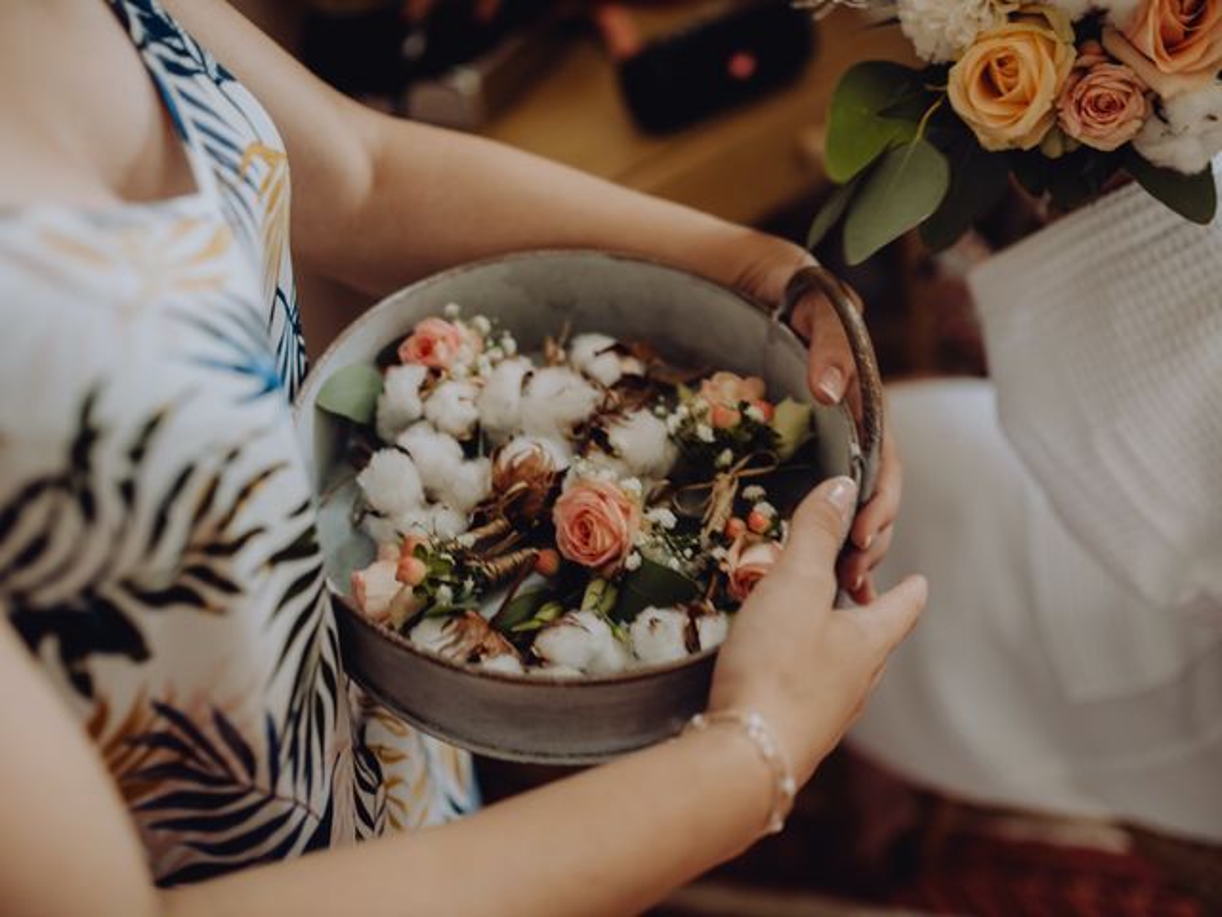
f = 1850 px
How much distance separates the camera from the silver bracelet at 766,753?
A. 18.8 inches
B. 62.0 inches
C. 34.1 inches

C. 34.1 inches

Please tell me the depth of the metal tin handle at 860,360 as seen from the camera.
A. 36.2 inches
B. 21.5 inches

A. 36.2 inches

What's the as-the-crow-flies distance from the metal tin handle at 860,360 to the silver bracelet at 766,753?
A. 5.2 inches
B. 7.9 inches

B. 7.9 inches

